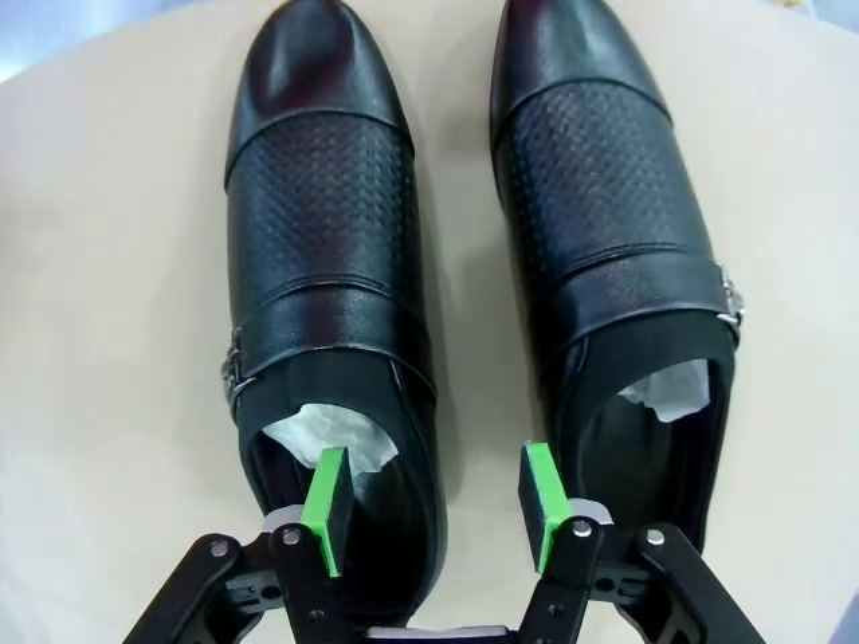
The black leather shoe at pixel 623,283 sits 144 millimeters from the camera.
